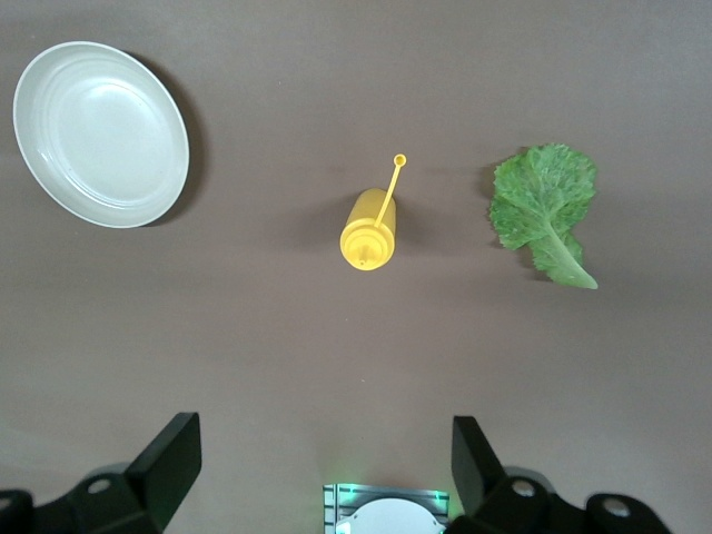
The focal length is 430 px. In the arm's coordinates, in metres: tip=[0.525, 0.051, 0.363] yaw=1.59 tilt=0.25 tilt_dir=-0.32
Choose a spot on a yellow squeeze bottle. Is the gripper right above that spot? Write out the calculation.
Yellow squeeze bottle: pixel (366, 237)
Where the gripper would land: (364, 254)
Error right in the picture ≈ 0.002 m
Error up in the picture ≈ 0.014 m
Picture right, in the arm's axes = (cos(yaw), sin(yaw)) = (cos(1.59), sin(1.59)) = (-0.019, 1.000)
Picture up, in the arm's axes = (-sin(yaw), cos(yaw)) = (-1.000, -0.019)
Move = error right × picture right + error up × picture up = 0.002 × (-0.019, 1.000) + 0.014 × (-1.000, -0.019) = (-0.014, 0.002) m
New position = tip + move = (0.525, 0.051) + (-0.014, 0.002) = (0.511, 0.053) m
Distance to move = √((-0.014)² + 0.002²) = 0.014 m
Lined up (within 0.02 m)? 0.014 < 0.02, so yes
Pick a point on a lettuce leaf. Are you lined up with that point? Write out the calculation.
Lettuce leaf: pixel (545, 211)
Where the gripper would land: (364, 254)
Error right in the picture ≈ 0.189 m
Error up in the picture ≈ 0.009 m
Picture right, in the arm's axes = (cos(yaw), sin(yaw)) = (cos(1.59), sin(1.59)) = (-0.019, 1.000)
Picture up, in the arm's axes = (-sin(yaw), cos(yaw)) = (-1.000, -0.019)
Move = error right × picture right + error up × picture up = 0.189 × (-0.019, 1.000) + 0.009 × (-1.000, -0.019) = (-0.013, 0.189) m
New position = tip + move = (0.525, 0.051) + (-0.013, 0.189) = (0.512, 0.240) m
Distance to move = √((-0.013)² + 0.189²) = 0.189 m
Lined up (within 0.02 m)? 0.189 ≥ 0.02, so no
